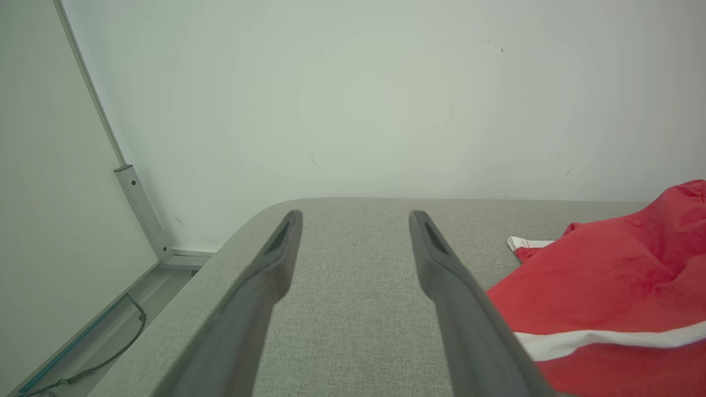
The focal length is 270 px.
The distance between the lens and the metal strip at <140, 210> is 683 millimetres.
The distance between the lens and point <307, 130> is 590 millimetres.
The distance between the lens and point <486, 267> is 279 millimetres.
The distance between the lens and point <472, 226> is 352 millimetres.
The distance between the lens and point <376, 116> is 556 millimetres.
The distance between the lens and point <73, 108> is 537 millimetres.
